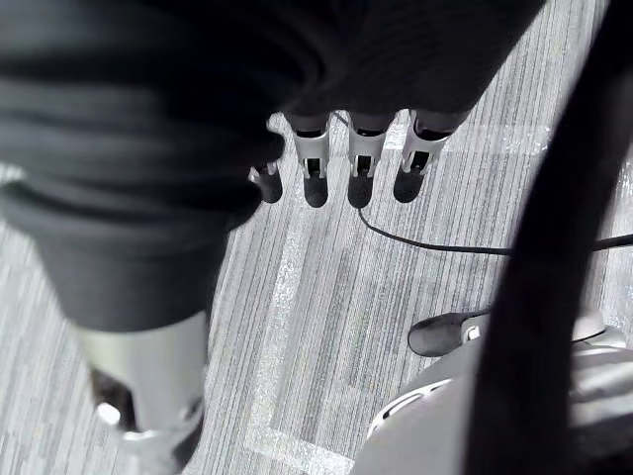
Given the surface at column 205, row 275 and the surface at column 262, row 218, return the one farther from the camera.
The surface at column 262, row 218
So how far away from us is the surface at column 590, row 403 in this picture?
125 mm
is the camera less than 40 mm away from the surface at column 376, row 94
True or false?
False
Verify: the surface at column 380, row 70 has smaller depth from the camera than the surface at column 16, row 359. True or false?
True
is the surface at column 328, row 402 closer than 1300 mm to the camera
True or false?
True
